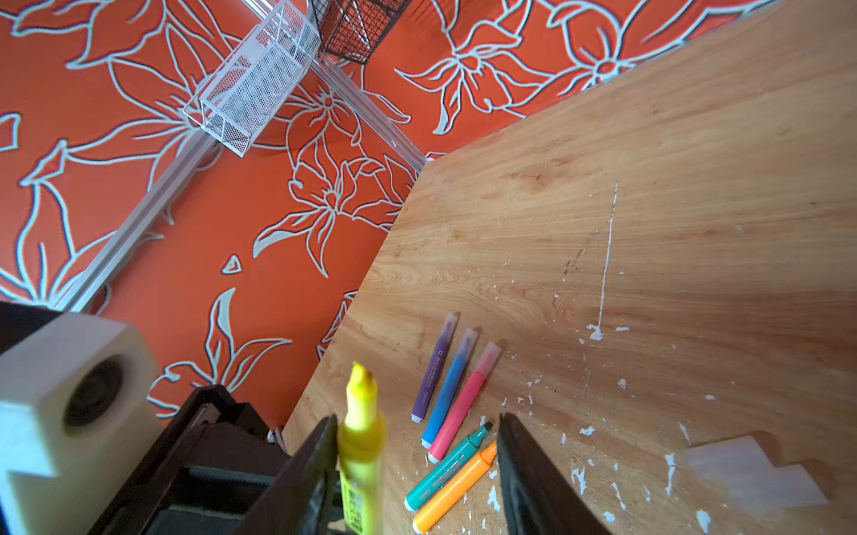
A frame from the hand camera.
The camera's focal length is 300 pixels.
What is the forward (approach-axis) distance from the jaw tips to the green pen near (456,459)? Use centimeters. around 11.9 centimetres
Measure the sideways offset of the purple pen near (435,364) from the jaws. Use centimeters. right by 2.5 centimetres
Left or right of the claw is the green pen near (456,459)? right
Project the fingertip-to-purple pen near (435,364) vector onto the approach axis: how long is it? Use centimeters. around 22.5 centimetres
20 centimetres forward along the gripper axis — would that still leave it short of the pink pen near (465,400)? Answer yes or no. no
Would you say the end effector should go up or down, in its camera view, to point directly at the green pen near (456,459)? down
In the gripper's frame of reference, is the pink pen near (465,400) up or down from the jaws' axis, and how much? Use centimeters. down by 18.7 centimetres
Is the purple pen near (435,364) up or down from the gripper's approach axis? down
